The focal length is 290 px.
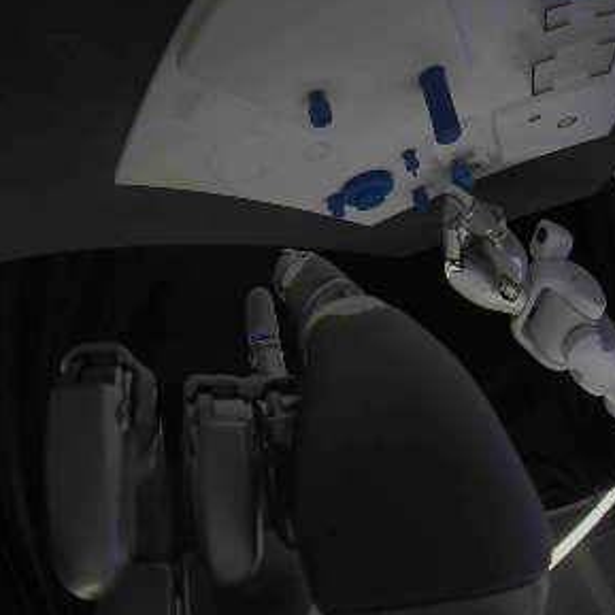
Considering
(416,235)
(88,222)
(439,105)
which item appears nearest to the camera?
(439,105)

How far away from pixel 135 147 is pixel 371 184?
0.742 feet

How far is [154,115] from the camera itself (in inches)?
5.88

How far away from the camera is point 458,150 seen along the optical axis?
25.6 cm

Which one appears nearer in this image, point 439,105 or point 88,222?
point 439,105

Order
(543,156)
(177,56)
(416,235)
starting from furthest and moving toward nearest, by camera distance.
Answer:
1. (416,235)
2. (543,156)
3. (177,56)

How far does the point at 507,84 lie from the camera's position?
0.170 metres

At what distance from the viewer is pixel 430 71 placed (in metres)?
0.144

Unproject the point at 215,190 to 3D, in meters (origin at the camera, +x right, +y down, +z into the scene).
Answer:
(-0.086, -0.088, 0.253)

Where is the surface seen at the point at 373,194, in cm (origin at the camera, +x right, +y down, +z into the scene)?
(7.3, -10.4, 31.0)

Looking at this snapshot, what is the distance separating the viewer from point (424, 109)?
179mm

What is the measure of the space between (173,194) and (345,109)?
16.3cm

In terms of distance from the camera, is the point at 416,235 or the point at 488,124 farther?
the point at 416,235

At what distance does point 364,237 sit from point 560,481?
1.147 metres

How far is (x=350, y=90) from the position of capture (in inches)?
6.16

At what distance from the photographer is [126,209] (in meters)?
0.234

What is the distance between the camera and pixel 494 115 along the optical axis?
207 mm

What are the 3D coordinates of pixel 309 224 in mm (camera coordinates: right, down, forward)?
(3, -98, 414)

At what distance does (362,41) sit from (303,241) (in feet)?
1.162

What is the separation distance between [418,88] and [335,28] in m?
0.074

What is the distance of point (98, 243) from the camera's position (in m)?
0.261

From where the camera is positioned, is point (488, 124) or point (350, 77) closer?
point (350, 77)

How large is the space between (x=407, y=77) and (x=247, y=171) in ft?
0.475
